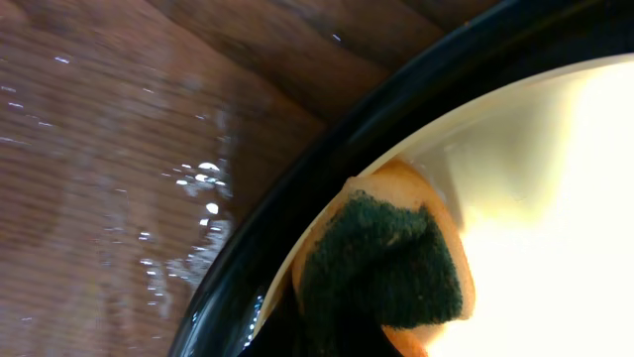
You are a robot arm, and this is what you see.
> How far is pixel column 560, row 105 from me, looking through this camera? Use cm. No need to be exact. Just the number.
9
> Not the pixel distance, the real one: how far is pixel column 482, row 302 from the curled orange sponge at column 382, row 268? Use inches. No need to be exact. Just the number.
2
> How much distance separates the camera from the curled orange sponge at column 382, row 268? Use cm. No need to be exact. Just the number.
8
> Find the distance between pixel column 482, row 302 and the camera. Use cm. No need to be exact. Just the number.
11
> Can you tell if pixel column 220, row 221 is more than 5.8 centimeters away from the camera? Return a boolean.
True
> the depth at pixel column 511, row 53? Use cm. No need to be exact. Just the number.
8
